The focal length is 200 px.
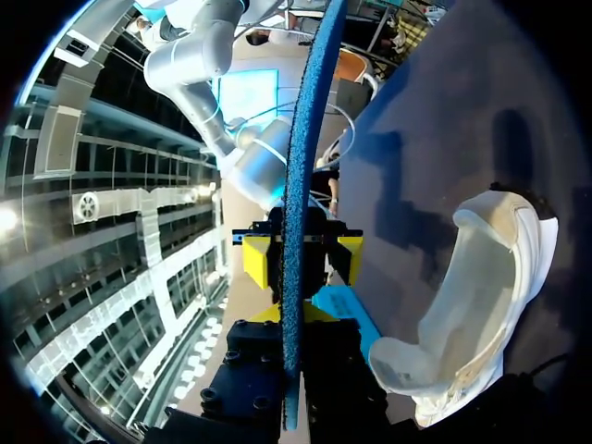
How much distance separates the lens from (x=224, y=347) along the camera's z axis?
1888 mm

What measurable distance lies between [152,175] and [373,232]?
586.2cm

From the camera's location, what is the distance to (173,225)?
5315mm

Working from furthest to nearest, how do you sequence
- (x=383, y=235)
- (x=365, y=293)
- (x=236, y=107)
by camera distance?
(x=236, y=107) → (x=365, y=293) → (x=383, y=235)

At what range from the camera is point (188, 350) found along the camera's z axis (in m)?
4.492

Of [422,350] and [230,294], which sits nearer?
[422,350]

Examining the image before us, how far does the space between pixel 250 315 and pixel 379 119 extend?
251.1 cm

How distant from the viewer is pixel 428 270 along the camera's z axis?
0.868 feet

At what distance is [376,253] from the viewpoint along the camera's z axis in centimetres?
48.8

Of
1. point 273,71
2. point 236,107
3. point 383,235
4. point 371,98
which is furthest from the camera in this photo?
point 236,107

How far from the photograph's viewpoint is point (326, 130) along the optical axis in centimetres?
194.3

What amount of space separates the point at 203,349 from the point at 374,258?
635.6 cm

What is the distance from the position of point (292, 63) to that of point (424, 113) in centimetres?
206.8

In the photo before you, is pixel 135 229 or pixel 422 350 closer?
pixel 422 350

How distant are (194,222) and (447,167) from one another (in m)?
7.312

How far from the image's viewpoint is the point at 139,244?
3754 mm

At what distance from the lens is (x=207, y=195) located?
6958 millimetres

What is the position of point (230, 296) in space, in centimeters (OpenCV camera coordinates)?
(-87.5, 96.2, 247.8)

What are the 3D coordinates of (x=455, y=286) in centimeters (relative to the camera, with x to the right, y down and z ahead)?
(13.8, 5.1, 11.9)

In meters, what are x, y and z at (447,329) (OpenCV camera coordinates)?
(0.133, 0.090, 0.113)

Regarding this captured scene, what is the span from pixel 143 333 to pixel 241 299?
368.9 cm

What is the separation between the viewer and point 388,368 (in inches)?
4.46

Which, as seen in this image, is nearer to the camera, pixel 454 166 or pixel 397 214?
pixel 454 166
